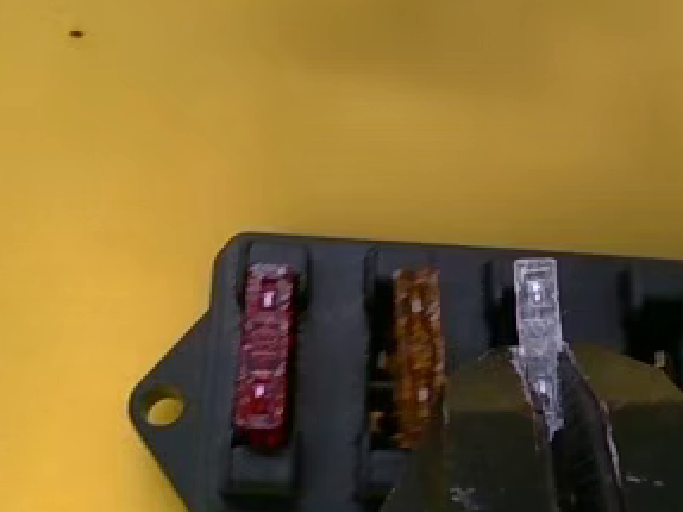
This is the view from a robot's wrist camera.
Please tell me the depth of the spot at [593, 234] as seen from the camera. Measure in cm. No need to be exact.
Answer:
Roughly 14 centimetres.
What's the camera depth reading for the spot at [372, 403] (cm)? No need to be exact.
Answer:
Roughly 11 centimetres.
distance from the spot at [505, 158] to the spot at [424, 17] (cm)? No need to be exact.
Answer:
Roughly 3 centimetres.
Depth estimate for the spot at [496, 17], please. Measure in cm. No need to be exact.
Answer:
Roughly 15 centimetres.
Is the spot at [424, 17] nearer to the point the photo was taken from than the spot at [48, 403]? Answer yes or no.
Answer:
No.
